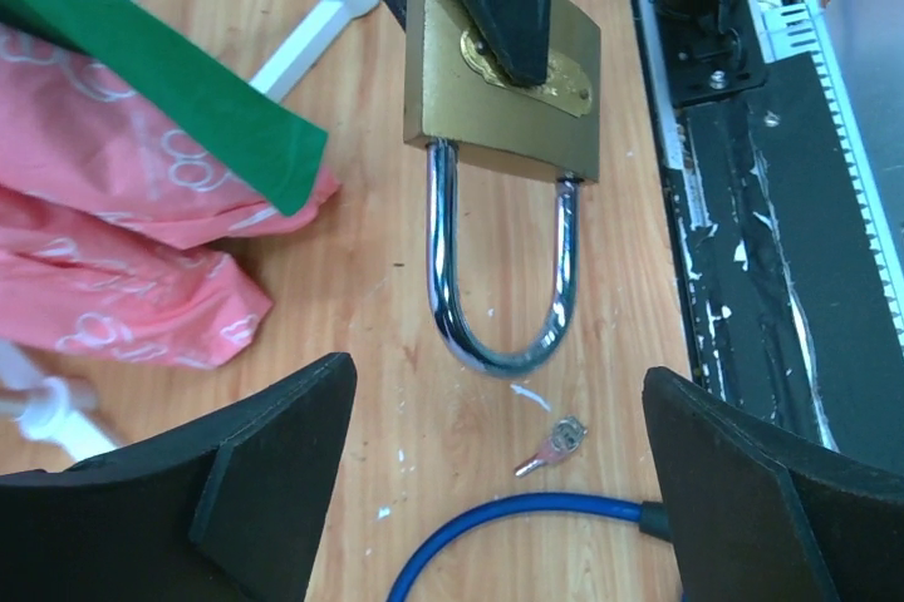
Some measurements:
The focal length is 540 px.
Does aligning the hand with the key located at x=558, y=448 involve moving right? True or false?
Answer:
true
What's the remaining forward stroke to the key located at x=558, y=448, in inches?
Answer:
3.2in
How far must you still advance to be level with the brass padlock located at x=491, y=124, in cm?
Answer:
4.1cm
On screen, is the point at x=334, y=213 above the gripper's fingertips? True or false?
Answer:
true
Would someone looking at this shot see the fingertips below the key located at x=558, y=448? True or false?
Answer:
false
